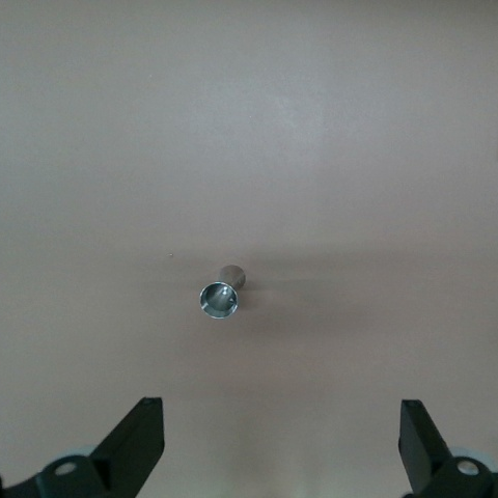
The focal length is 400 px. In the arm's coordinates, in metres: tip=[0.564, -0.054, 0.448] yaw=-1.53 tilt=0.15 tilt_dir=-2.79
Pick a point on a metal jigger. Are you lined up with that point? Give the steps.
Metal jigger: at (217, 296)
Spot straight below the gripper: (288, 227)
Error right in the picture ~ -0.099 m
Error up in the picture ~ -0.080 m
Picture right, in the arm's axes = (cos(yaw), sin(yaw)) = (cos(-1.53), sin(-1.53)) = (0.041, -0.999)
Picture up, in the arm's axes = (-sin(yaw), cos(yaw)) = (0.999, 0.041)
Move = error right * picture right + error up * picture up = -0.099 * (0.041, -0.999) + (-0.080) * (0.999, 0.041) = (-0.084, 0.096) m
Target = tip + move = (0.564, -0.054) + (-0.084, 0.096) = (0.480, 0.042) m
Length of the move = sqrt((-0.084)**2 + 0.096**2) = 0.128 m
Lined up (within 0.02 m)? 0.128 >= 0.02, so no
